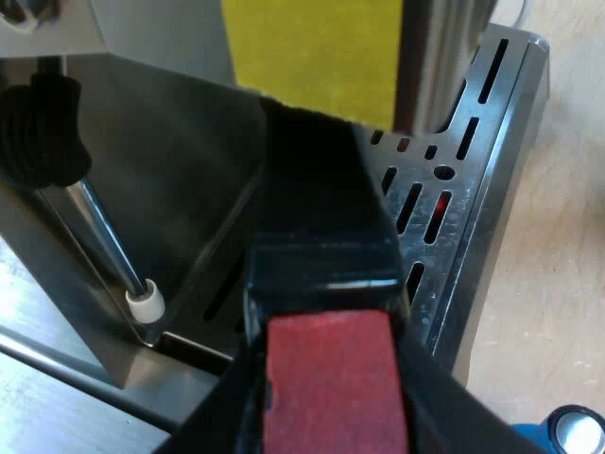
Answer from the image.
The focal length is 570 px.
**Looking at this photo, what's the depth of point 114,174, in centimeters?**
20 cm.

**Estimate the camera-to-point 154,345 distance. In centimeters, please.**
25 cm.

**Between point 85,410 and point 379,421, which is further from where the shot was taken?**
Point 85,410.

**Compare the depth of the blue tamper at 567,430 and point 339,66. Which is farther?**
The blue tamper at 567,430.

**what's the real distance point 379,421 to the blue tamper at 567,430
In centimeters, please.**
16 cm.

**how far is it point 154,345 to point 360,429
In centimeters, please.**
19 cm.

